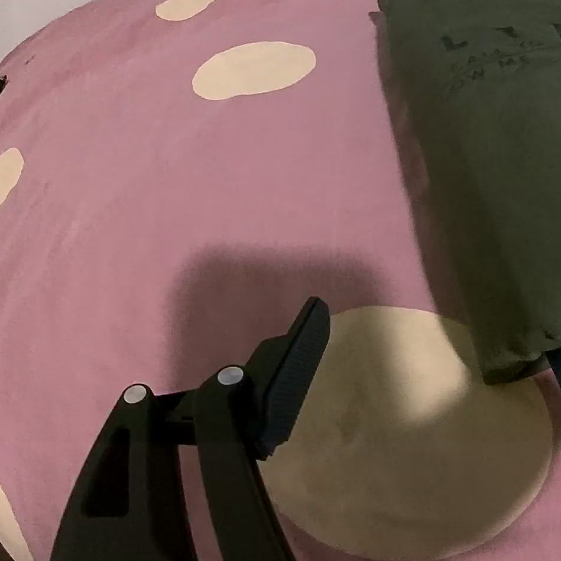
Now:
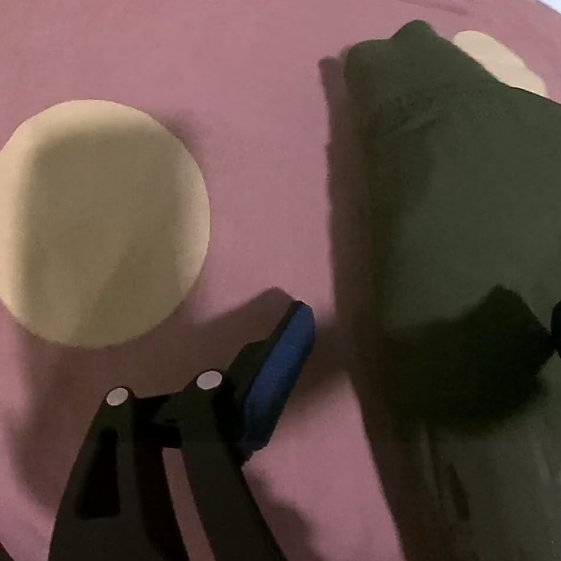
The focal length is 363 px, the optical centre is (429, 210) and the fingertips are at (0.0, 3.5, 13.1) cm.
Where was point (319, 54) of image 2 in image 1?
[364, 8]
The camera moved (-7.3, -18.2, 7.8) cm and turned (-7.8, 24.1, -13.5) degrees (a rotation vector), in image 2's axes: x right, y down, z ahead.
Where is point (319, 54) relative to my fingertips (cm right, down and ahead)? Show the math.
In image 1: (364, 8)
Lens distortion: too large to triangulate
Depth ≈ 15.8 cm
Right of the camera ≈ -5.3 cm
Down from the camera ≈ -7.5 cm
From the fingertips = (right, down, depth) - fingertips = (-5.3, -7.5, 15.8) - (0.0, 3.5, 13.1) = (-5.3, -11.0, 2.7) cm
Would closing now pinch that exact spot? no
